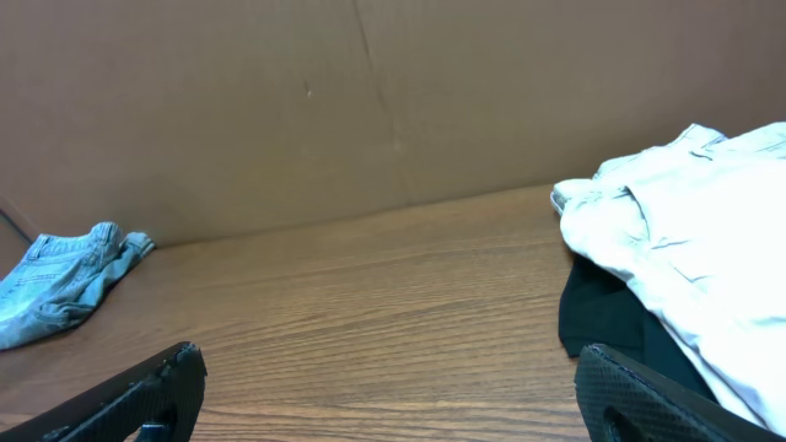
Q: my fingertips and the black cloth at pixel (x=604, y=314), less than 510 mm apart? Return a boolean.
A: true
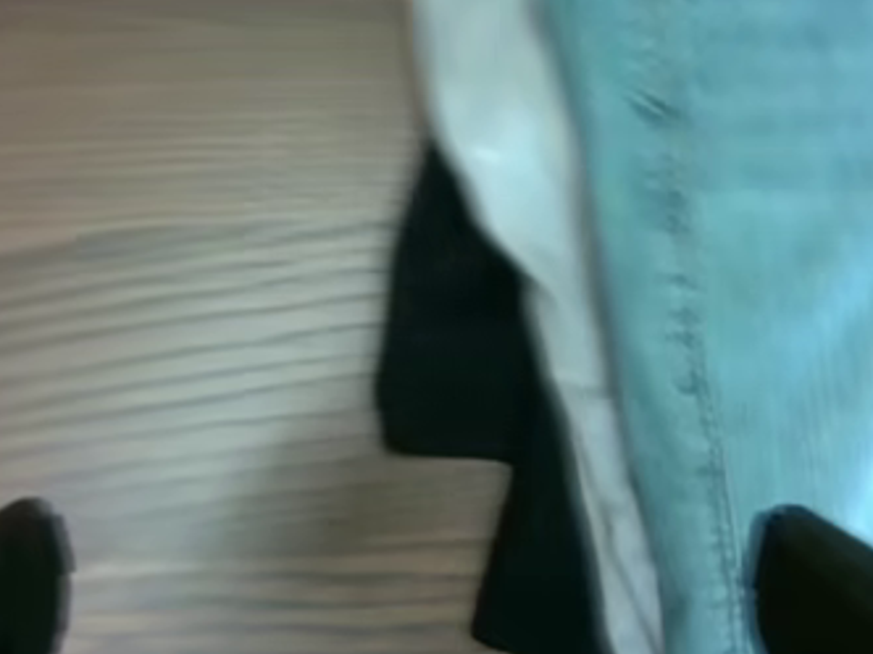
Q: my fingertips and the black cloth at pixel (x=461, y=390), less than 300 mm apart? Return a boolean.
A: true
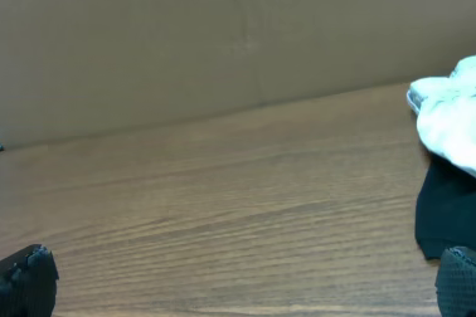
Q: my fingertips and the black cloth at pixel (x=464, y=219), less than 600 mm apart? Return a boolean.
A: true
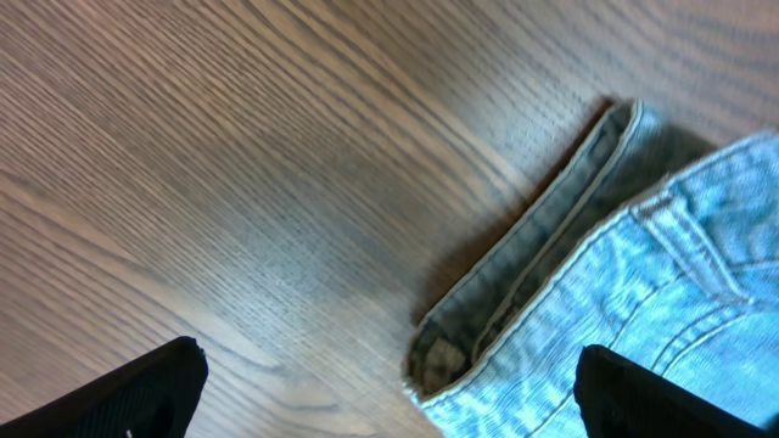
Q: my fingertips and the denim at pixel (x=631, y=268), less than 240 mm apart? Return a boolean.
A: true
